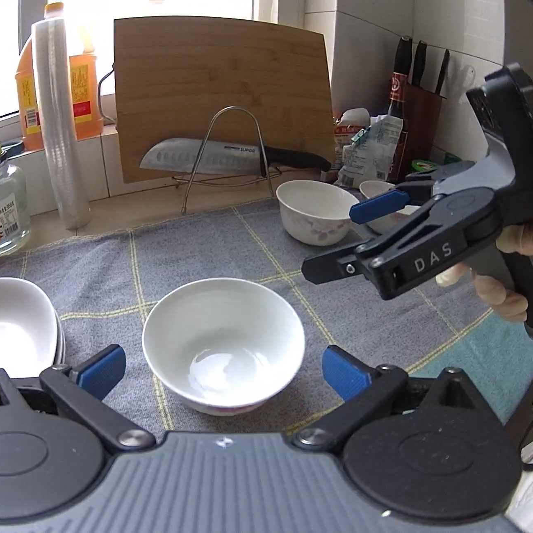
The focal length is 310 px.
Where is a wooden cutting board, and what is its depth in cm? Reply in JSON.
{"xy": [181, 69], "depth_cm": 35.3}
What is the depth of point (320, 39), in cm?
39.5
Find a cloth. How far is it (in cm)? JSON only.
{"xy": [103, 283], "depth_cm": 30.6}
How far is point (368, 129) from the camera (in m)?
0.463
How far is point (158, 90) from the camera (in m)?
0.354
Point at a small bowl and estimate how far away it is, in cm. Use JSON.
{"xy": [326, 221], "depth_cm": 32.1}
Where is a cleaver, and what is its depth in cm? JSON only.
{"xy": [171, 154], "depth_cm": 38.6}
